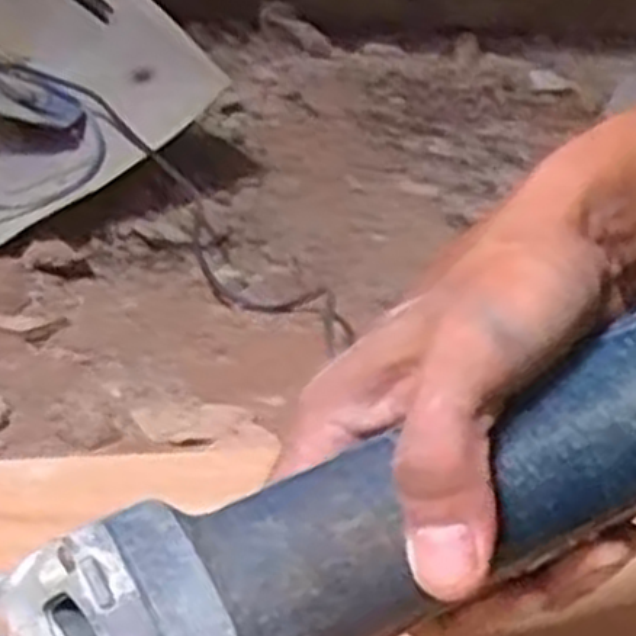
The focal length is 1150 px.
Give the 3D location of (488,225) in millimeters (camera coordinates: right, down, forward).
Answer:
(50, -27, 356)

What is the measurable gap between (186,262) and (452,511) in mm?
838

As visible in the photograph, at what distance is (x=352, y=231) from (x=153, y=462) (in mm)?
648

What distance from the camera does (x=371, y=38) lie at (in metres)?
2.003

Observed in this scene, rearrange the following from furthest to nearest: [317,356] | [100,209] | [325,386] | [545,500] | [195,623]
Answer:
[100,209], [317,356], [325,386], [545,500], [195,623]

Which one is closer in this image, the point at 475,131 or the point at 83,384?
the point at 83,384

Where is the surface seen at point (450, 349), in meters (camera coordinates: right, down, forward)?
(0.035, 0.008, 0.313)

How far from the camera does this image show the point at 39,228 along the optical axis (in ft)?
3.430

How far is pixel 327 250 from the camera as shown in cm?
115.1

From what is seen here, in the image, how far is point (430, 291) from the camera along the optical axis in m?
0.346

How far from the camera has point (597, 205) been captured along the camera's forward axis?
0.363 meters

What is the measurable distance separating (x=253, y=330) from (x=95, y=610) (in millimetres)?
671

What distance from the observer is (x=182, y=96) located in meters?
1.230

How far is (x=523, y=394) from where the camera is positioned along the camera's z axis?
32.7 cm

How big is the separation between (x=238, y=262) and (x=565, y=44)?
1184 millimetres

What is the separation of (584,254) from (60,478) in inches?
12.21

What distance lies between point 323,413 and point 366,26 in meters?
1.748

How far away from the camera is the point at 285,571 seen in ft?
0.969

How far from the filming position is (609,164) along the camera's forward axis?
369 mm

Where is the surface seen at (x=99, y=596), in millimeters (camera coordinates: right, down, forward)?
(-54, 69, 278)

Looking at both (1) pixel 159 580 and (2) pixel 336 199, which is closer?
(1) pixel 159 580

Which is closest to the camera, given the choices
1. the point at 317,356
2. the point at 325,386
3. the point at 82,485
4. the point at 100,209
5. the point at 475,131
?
the point at 325,386

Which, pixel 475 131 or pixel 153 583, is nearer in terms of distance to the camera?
pixel 153 583
